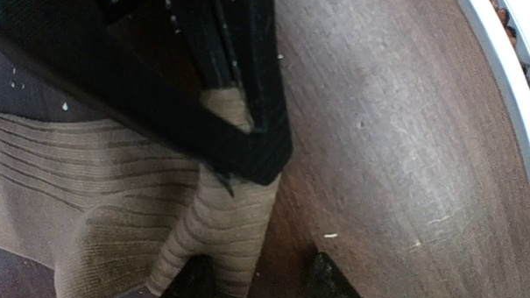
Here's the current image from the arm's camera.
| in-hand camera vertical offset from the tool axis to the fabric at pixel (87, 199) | 0.009 meters up |
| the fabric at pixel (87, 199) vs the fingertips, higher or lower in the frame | higher |
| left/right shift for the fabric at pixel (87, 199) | 0.073 meters left |
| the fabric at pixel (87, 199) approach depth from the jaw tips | 0.019 meters |
